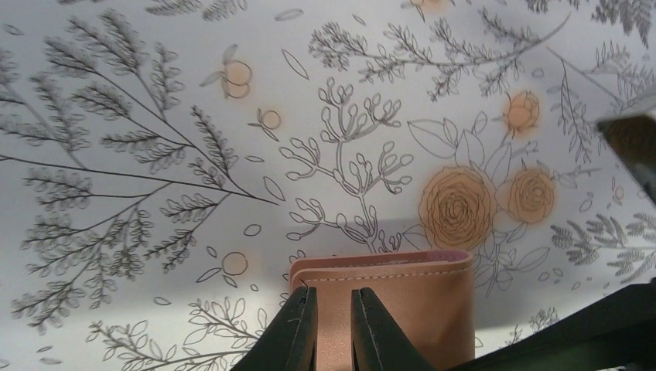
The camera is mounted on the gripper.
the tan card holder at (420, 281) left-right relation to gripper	right
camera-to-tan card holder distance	5 inches
